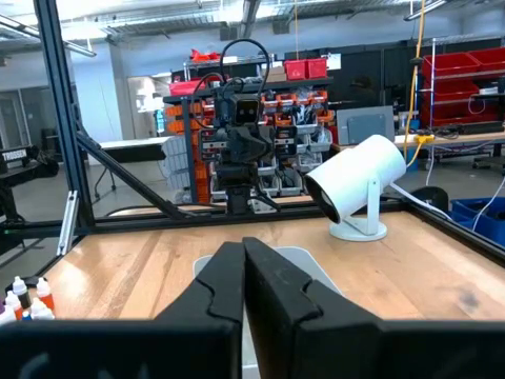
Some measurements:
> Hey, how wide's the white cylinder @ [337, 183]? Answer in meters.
0.083 m.
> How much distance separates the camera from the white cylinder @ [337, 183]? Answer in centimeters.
59.1 cm.
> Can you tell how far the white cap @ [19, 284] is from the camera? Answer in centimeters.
49.8 cm.
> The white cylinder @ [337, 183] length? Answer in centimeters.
16.9 cm.
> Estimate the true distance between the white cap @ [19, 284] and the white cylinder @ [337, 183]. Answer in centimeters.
53.2 cm.
